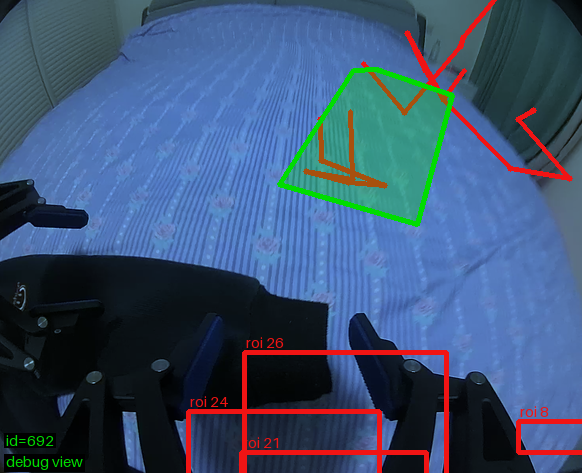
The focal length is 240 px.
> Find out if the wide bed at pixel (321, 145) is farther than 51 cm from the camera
no
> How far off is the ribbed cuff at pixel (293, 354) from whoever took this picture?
around 15.3 cm
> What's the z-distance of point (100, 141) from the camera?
around 30.8 cm
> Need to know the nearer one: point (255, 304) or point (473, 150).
point (255, 304)
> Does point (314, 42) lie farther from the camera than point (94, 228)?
yes
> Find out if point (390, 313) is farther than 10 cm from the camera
yes
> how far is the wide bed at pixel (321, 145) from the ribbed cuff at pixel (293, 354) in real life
around 26.0 cm
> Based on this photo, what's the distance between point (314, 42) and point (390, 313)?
around 88.2 cm
